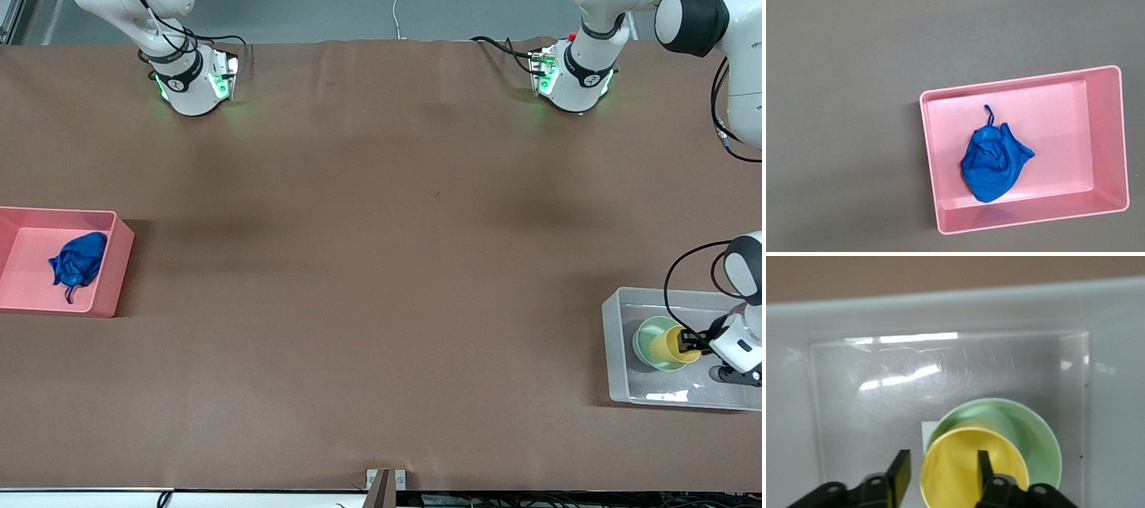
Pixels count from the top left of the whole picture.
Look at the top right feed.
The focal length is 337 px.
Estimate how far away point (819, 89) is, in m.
0.63
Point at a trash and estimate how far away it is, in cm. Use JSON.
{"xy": [991, 165], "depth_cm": 60.7}
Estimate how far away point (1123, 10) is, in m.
0.60
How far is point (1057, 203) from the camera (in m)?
0.61
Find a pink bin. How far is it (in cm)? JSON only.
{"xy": [1018, 220], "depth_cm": 57.2}
